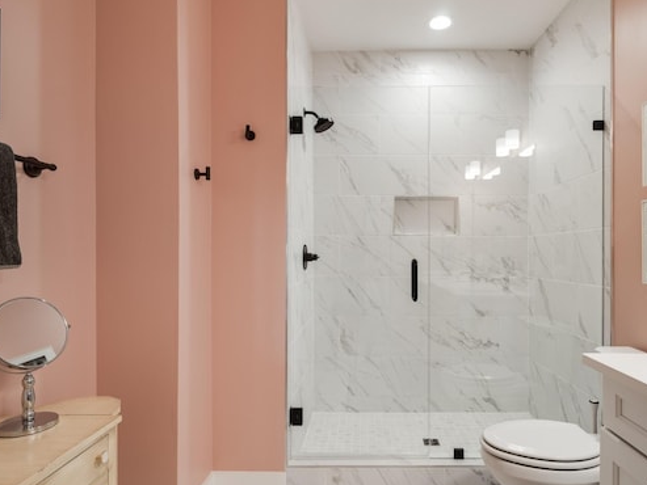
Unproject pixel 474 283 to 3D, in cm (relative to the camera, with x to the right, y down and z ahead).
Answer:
(91, 25, 271)

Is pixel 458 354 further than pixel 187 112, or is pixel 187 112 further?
pixel 458 354

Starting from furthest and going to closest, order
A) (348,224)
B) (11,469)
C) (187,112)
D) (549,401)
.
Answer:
(348,224)
(549,401)
(187,112)
(11,469)

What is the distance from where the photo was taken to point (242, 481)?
2.18 m

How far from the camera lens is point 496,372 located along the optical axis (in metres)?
2.66

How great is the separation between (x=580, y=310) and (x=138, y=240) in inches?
81.5

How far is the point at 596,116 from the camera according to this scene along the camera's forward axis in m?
2.14

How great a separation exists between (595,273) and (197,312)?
6.09ft

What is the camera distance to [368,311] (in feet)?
9.33

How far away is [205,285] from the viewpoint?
216 cm

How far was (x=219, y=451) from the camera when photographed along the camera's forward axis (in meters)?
2.20

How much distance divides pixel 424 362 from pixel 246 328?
1139 mm

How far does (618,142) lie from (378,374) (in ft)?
5.91

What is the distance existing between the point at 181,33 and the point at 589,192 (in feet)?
6.46

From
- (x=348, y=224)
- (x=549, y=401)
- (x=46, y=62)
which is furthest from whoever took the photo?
(x=348, y=224)

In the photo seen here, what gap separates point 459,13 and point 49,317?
2.56 meters

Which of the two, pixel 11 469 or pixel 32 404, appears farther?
pixel 32 404

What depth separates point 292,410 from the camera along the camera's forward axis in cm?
225

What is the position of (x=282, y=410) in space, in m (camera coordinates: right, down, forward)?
(-0.19, 0.80, 2.19)

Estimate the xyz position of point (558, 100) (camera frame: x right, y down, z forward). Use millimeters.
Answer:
(1308, -792, 2490)

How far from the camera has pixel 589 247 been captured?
2.16 m

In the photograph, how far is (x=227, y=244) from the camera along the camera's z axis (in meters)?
2.24

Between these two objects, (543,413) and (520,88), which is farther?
(520,88)
